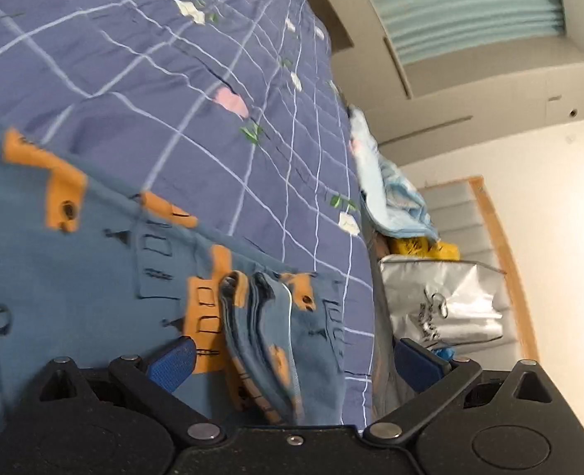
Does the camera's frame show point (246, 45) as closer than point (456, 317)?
Yes

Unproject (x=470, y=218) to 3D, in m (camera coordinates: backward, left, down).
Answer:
(-1.474, -0.958, -0.124)

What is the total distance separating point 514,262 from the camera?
1305 mm

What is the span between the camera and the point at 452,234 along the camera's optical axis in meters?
1.47

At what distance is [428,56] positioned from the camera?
184.7cm

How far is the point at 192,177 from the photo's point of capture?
184 mm

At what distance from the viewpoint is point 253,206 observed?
0.786 feet

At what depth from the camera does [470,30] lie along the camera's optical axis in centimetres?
159.1

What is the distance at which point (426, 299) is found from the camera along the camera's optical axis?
0.73 meters

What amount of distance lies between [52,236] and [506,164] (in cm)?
236.1

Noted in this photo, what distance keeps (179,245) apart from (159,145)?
63mm

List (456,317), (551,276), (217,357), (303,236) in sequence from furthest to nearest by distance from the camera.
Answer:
(551,276), (456,317), (303,236), (217,357)

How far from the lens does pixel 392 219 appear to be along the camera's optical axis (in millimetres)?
1014

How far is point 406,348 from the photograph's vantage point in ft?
0.40

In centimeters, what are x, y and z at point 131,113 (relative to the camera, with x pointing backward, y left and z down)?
(-16.0, 9.7, -7.7)

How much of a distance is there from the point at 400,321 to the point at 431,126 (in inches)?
64.70

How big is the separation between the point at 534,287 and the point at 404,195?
102.4 cm

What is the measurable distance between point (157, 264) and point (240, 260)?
6.4 centimetres

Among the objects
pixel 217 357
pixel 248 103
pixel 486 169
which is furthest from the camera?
pixel 486 169

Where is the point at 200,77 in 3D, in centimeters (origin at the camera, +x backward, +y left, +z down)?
(-23.4, 7.8, -13.9)

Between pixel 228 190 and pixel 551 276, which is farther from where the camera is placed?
pixel 551 276

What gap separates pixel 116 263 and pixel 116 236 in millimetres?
13

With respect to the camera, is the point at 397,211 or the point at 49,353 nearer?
the point at 49,353
